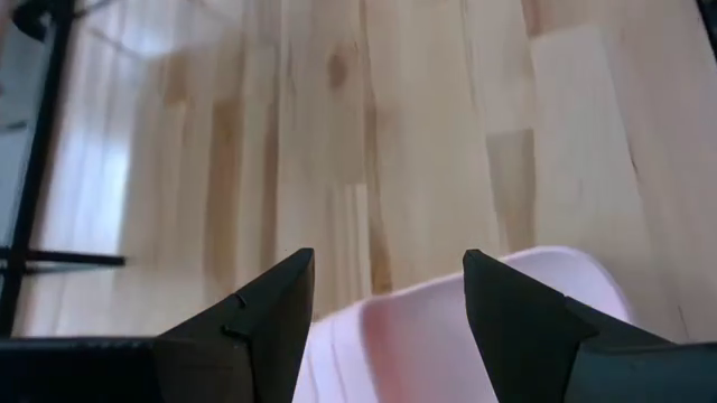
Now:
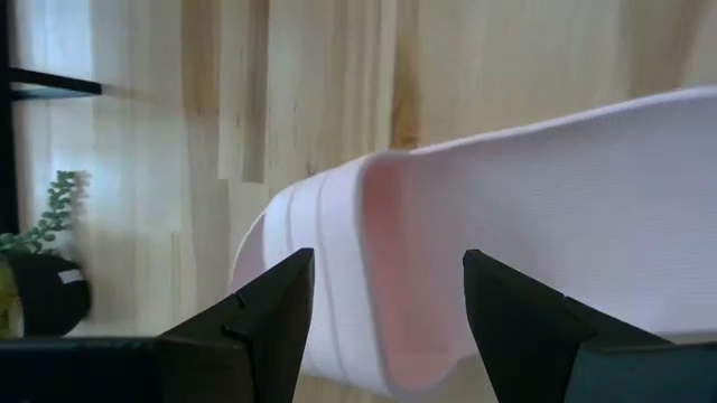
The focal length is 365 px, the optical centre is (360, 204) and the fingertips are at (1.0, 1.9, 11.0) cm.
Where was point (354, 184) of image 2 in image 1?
[359, 321]
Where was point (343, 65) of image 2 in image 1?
[333, 238]
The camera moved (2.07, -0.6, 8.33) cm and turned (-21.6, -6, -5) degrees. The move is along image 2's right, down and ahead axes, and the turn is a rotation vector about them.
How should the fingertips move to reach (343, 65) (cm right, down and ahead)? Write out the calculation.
Same point in image 1: (333, 238)
Lens distortion: small
Corrected for the turn = (333, 238) rotated by (21.6, 6, 5) degrees = (375, 97)
Shift in x = 375 - 343 = 32 px
Pixels from centre = 375 - 360 = 15 px
Depth = (focal length * move right - pixels from centre * move ahead) / shift = (365 * 2.07 - 15 * 8.33) / 32 = (755.55 - 124.95) / 32 = 630.6 / 32 = 19.7 cm
Right of the camera = (x - centre x) * depth / focal length = (343 - 360) * 19.7 / 365 = -0.9 cm
Down from the camera = (y - centre y) * depth / focal length = (65 - 204) * 19.7 / 365 = -7.5 cm
Offset = (right, down, depth) - fingertips = (-0.9, -7.5, 19.7) - (1.0, 1.9, 11.0) = (-1.9, -9.4, 8.7) cm
Would the fingertips close on that exact spot? no
